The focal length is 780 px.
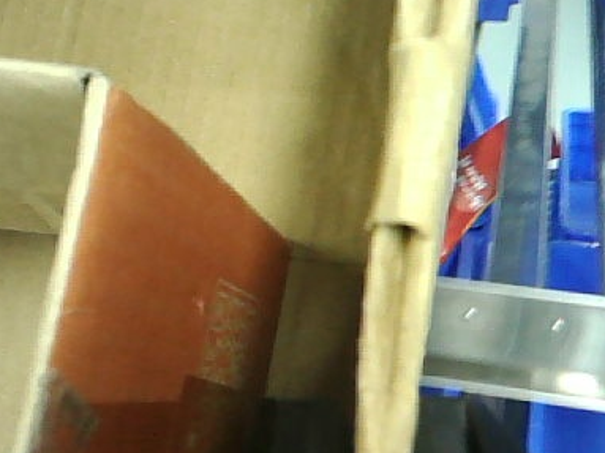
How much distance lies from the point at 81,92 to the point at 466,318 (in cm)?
40.9

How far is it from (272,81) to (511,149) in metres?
0.372

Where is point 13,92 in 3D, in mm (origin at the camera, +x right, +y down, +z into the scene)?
(-47, -22, 132)

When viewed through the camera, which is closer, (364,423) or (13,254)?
(364,423)

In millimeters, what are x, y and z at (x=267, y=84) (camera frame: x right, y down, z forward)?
(-13, -55, 303)

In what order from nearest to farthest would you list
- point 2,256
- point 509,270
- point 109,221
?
point 109,221
point 2,256
point 509,270

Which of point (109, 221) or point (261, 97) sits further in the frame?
point (261, 97)

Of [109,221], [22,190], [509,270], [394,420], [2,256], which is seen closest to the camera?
[394,420]

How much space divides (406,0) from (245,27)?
0.215m

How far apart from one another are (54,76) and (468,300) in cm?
40.6

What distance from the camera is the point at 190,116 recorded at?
0.304 metres

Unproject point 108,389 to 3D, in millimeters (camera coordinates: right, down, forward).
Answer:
(-26, 22, 108)

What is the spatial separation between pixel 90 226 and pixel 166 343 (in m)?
0.030

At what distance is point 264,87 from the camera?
0.303 metres

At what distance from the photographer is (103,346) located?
10.6 cm

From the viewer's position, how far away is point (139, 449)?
11.6 centimetres

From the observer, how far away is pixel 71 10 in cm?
32.1

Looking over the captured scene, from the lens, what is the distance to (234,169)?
296mm

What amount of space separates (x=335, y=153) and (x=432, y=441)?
0.203m

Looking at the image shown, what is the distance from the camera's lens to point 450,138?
9.7 centimetres

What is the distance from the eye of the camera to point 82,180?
104 mm

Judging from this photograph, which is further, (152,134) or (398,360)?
(152,134)

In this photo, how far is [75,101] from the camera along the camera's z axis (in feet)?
0.420
